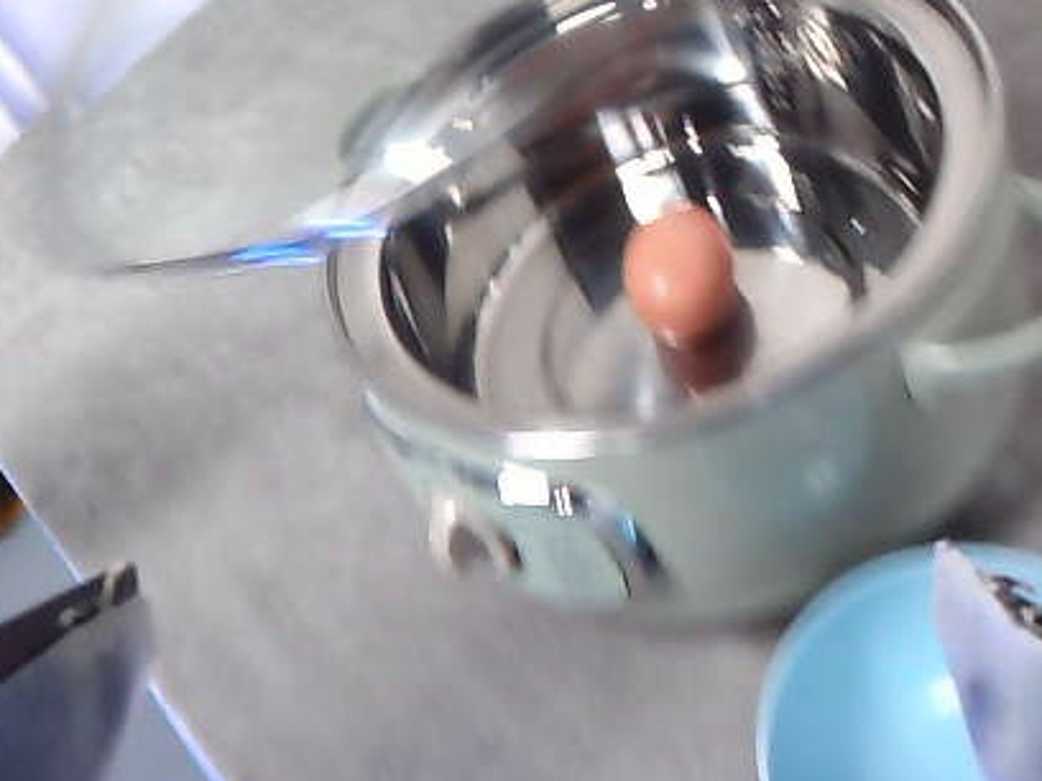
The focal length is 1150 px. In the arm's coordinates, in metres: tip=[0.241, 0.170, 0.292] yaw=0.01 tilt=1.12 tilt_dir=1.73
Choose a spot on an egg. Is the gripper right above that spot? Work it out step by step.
Egg: at (675, 269)
Going straight down, the gripper lands: below the image
Offset right in the image: about -0.007 m
Offset up in the image: about 0.240 m
Image right, in the arm's axes = (cos(yaw), sin(yaw)) = (cos(0.01), sin(0.01)) = (1.000, 0.010)
Image up, in the arm's axes = (-sin(yaw), cos(yaw)) = (-0.010, 1.000)
Move = offset right * image right + offset up * image up = -0.007 * (1.000, 0.010) + 0.240 * (-0.010, 1.000) = (-0.009, 0.240) m
New position = tip + move = (0.241, 0.170) + (-0.009, 0.240) = (0.232, 0.410) m
Distance to move = sqrt((-0.009)^2 + 0.240^2) = 0.240 m
Lined up (within 0.02 m)? 0.240 >= 0.02, so no
